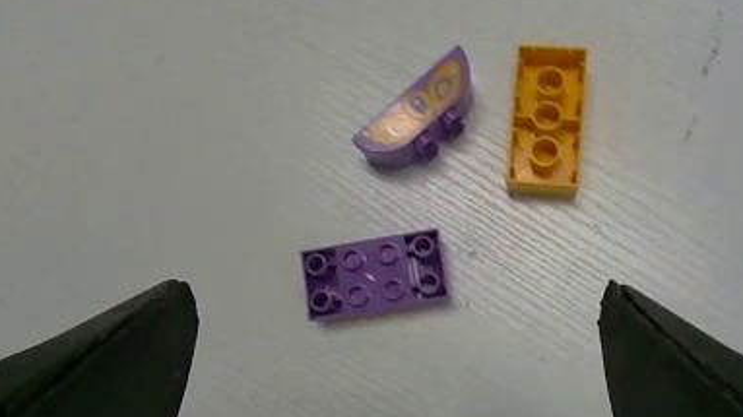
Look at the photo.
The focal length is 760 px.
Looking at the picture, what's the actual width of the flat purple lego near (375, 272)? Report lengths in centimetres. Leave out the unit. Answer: 3.3
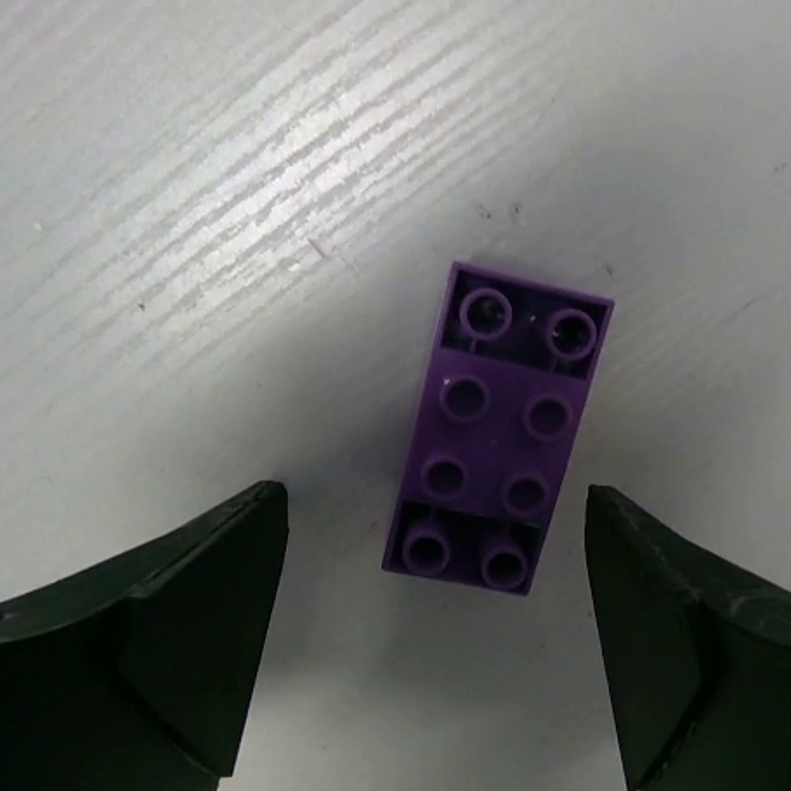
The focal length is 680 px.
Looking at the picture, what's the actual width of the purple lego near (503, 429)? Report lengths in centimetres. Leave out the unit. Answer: 3.0
